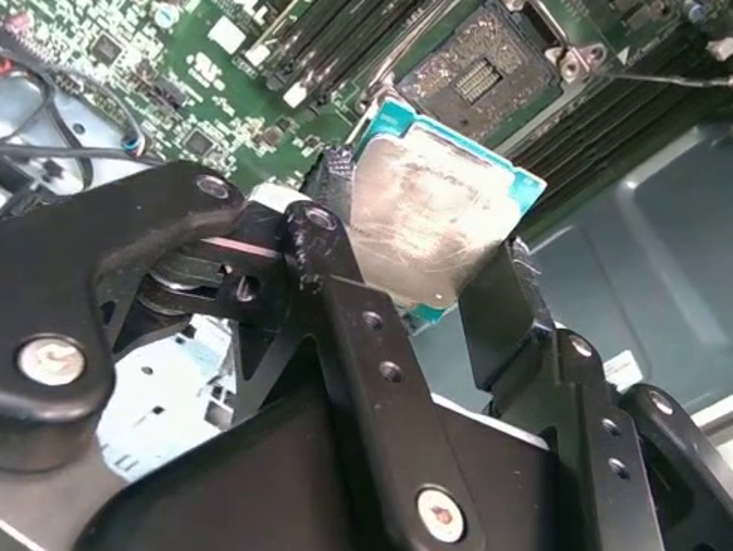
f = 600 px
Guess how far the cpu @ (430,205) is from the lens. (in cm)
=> 14.1 cm
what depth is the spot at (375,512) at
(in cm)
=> 6.2 cm
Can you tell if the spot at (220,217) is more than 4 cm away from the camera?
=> yes
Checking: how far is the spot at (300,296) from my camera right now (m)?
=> 0.096 m
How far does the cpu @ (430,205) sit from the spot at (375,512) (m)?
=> 0.091 m
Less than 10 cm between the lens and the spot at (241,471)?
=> yes
